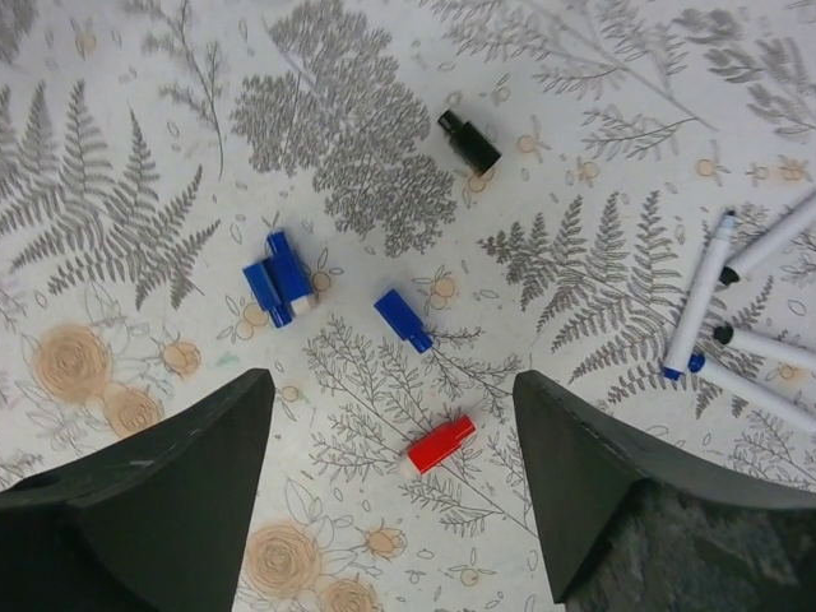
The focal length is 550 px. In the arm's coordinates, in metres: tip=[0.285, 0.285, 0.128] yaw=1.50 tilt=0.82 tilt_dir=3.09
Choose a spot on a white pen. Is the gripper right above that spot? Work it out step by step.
White pen: at (681, 347)
Spot straight below the gripper: (400, 336)
Offset right in the picture ≈ 0.136 m
Offset up in the picture ≈ -0.005 m
Picture right, in the arm's axes = (cos(yaw), sin(yaw)) = (cos(1.50), sin(1.50)) = (0.071, 0.997)
Picture up, in the arm's axes = (-sin(yaw), cos(yaw)) = (-0.997, 0.071)
Move = offset right × picture right + offset up × picture up = 0.136 × (0.071, 0.997) + (-0.005) × (-0.997, 0.071) = (0.015, 0.135) m
New position = tip + move = (0.285, 0.285) + (0.015, 0.135) = (0.300, 0.420) m
Distance to move = √(0.015² + 0.135²) = 0.136 m
Lined up (within 0.02 m)? 0.136 ≥ 0.02, so no
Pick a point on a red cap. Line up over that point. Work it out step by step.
Red cap: at (440, 443)
Spot straight below the gripper: (400, 336)
Offset right in the picture ≈ 0.020 m
Offset up in the picture ≈ -0.052 m
Picture right, in the arm's axes = (cos(yaw), sin(yaw)) = (cos(1.50), sin(1.50)) = (0.071, 0.997)
Picture up, in the arm's axes = (-sin(yaw), cos(yaw)) = (-0.997, 0.071)
Move = offset right × picture right + offset up × picture up = 0.020 × (0.071, 0.997) + (-0.052) × (-0.997, 0.071) = (0.053, 0.016) m
New position = tip + move = (0.285, 0.285) + (0.053, 0.016) = (0.338, 0.301) m
Distance to move = √(0.053² + 0.016²) = 0.055 m
Already lined up (within 0.02 m)? 0.055 ≥ 0.02, so no
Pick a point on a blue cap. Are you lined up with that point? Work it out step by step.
Blue cap: at (256, 273)
Spot straight below the gripper: (400, 336)
Offset right in the picture ≈ -0.066 m
Offset up in the picture ≈ 0.031 m
Picture right, in the arm's axes = (cos(yaw), sin(yaw)) = (cos(1.50), sin(1.50)) = (0.071, 0.997)
Picture up, in the arm's axes = (-sin(yaw), cos(yaw)) = (-0.997, 0.071)
Move = offset right × picture right + offset up × picture up = -0.066 × (0.071, 0.997) + 0.031 × (-0.997, 0.071) = (-0.036, -0.064) m
New position = tip + move = (0.285, 0.285) + (-0.036, -0.064) = (0.249, 0.221) m
Distance to move = √((-0.036)² + (-0.064)²) = 0.073 m
Lined up (within 0.02 m)? 0.073 ≥ 0.02, so no
